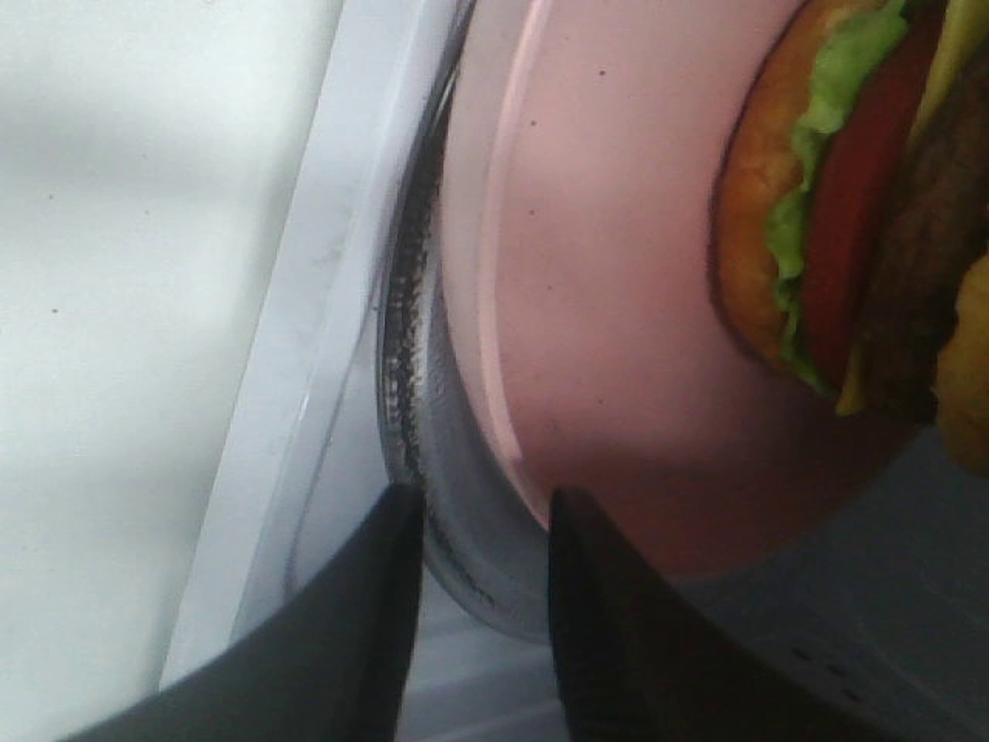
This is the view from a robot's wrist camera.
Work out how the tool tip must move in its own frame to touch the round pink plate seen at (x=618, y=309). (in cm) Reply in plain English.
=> 3.0 cm right, 1.6 cm up and 6.5 cm forward in the gripper frame.
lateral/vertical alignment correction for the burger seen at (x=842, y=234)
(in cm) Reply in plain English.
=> 6.8 cm right and 3.8 cm up, then it's aligned.
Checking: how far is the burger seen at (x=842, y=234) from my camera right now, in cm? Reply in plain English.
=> About 15.0 cm.
